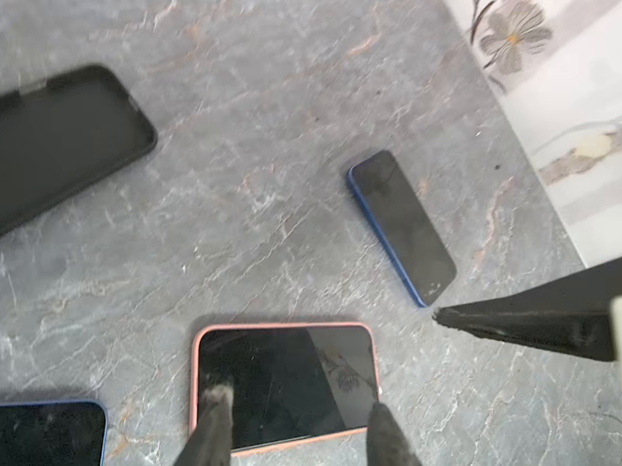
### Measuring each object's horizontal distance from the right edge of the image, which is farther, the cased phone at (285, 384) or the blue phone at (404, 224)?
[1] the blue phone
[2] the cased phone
[2]

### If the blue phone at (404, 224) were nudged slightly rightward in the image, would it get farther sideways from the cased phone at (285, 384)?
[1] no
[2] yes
[2]

